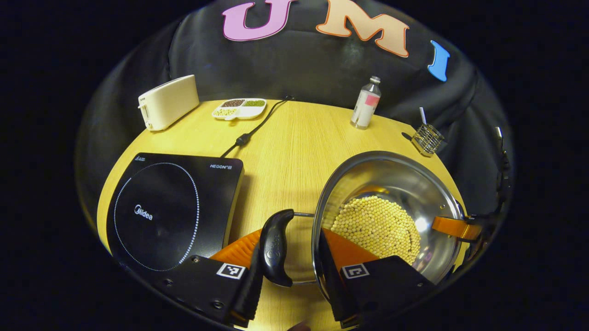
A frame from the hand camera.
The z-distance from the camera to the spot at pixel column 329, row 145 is 0.318 m.
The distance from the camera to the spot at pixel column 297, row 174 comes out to 0.252 m.
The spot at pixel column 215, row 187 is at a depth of 0.160 m.
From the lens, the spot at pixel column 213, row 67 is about 0.397 m away.
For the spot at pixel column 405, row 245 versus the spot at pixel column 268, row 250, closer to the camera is the spot at pixel column 268, row 250.
